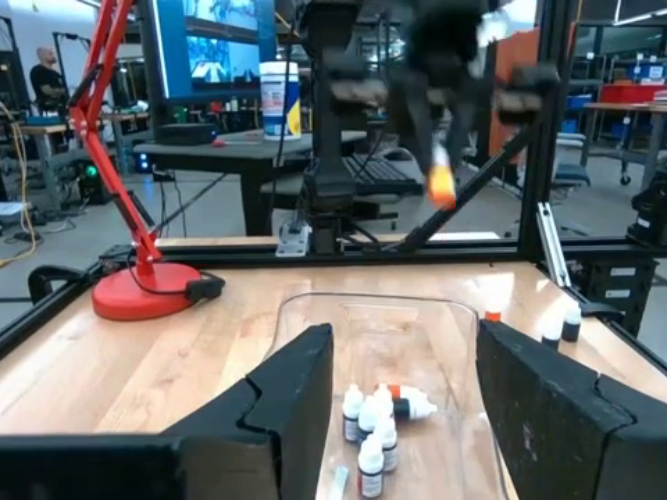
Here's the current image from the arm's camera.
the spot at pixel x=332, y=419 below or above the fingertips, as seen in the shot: below
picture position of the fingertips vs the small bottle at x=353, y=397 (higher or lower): higher
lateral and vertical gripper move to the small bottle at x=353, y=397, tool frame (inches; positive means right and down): [-0.6, 8.0]
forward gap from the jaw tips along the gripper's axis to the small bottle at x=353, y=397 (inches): 9.4
